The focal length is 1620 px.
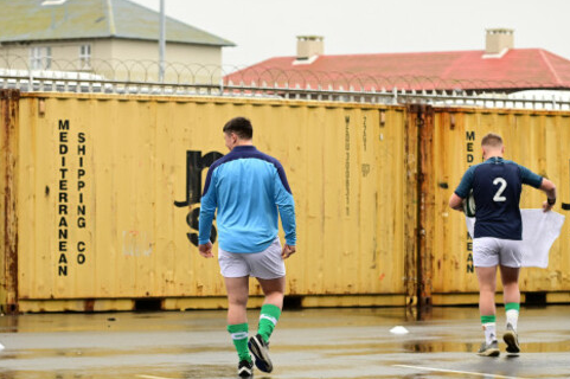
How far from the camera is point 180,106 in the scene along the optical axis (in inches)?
766

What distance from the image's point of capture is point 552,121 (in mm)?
21582

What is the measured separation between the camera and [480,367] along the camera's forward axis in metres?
12.8

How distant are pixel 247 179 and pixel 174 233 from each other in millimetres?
7470

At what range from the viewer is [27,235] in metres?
18.6

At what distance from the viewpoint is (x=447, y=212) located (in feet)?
68.8

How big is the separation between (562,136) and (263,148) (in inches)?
174

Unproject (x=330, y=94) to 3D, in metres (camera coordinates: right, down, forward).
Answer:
(0.59, -1.25, 21.17)

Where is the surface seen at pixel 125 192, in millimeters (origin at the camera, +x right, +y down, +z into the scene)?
(-1900, 35, 19150)

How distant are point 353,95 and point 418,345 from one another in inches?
276

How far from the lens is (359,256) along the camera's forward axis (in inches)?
806

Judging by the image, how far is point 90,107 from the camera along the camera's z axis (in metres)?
19.0

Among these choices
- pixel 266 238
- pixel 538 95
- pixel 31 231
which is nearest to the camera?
pixel 266 238

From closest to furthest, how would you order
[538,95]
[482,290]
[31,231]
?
[482,290], [31,231], [538,95]

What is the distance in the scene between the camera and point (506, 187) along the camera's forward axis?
46.4 ft

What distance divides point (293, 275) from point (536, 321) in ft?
10.8

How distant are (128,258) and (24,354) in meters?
5.62

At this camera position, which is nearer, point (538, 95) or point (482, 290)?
point (482, 290)

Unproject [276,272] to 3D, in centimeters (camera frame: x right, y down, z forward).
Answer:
(-6, 62, 1200)

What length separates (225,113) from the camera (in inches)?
772

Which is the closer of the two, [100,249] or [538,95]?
[100,249]

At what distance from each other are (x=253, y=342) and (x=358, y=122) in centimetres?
900

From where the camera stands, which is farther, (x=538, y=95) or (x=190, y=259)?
(x=538, y=95)
